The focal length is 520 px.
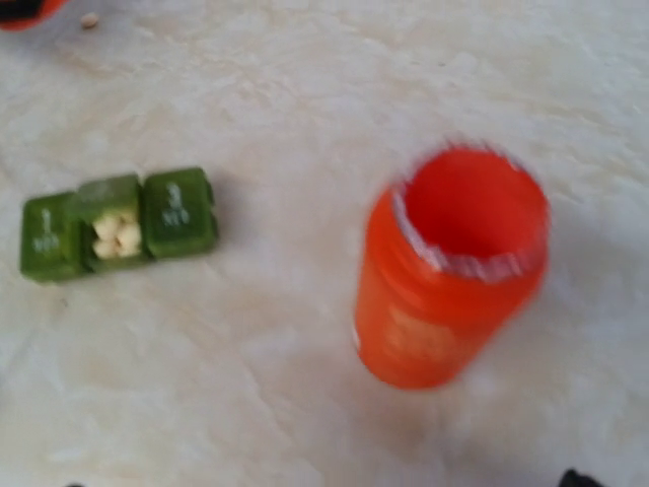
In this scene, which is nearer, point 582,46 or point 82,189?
point 82,189

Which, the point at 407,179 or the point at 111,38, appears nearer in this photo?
the point at 407,179

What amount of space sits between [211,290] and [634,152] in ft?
0.790

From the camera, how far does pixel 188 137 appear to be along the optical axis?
0.270 m

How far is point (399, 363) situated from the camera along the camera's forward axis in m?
0.174

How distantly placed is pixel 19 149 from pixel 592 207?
0.315 metres

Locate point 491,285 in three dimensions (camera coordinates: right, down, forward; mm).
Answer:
(41, 10, 121)

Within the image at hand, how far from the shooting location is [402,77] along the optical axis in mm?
290

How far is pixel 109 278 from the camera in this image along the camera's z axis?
0.231 m

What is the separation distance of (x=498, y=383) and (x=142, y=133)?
21.9 cm

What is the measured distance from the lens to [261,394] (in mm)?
205

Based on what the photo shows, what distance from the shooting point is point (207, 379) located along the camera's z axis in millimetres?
208

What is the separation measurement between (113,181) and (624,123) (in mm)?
279

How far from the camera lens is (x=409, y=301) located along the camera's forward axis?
0.131 meters

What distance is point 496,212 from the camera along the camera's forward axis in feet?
0.473

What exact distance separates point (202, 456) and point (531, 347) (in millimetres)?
145

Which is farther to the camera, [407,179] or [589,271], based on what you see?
[589,271]

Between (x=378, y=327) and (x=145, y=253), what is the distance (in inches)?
4.41

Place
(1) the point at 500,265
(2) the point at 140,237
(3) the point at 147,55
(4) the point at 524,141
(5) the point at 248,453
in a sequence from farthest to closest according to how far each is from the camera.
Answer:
(3) the point at 147,55 > (4) the point at 524,141 > (2) the point at 140,237 > (5) the point at 248,453 > (1) the point at 500,265

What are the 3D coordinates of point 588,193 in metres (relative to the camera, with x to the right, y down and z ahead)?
(0.140, -0.026, 0.251)

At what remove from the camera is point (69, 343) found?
0.708 feet

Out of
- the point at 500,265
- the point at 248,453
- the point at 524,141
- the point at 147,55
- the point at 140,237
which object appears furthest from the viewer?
the point at 147,55

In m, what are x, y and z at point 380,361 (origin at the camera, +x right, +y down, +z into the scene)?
(0.022, 0.043, 0.184)
